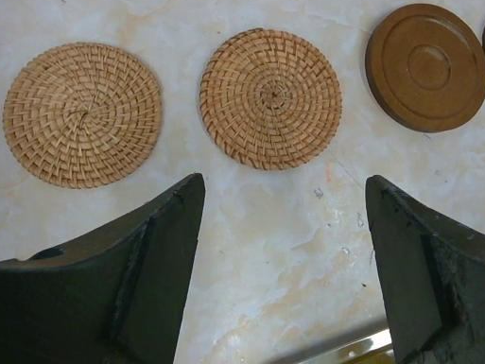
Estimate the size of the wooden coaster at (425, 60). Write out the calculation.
Actual size ≈ 10.9 cm
Opposite edges: (381, 23), (473, 115)
Size in the image = √((473 − 381)² + (115 − 23)²) = 130 px
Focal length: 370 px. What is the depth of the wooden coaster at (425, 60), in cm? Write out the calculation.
Depth = focal length × actual size ÷ size in the image = 370 × 10.9 ÷ 130 = 31.0 cm
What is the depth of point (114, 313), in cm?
7.4
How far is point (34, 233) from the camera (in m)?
0.23
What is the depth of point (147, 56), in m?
0.26
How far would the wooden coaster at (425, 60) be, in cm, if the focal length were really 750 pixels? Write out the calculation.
Depth = focal length × actual size ÷ size in the image = 750 × 10.9 ÷ 130 = 62.9 cm
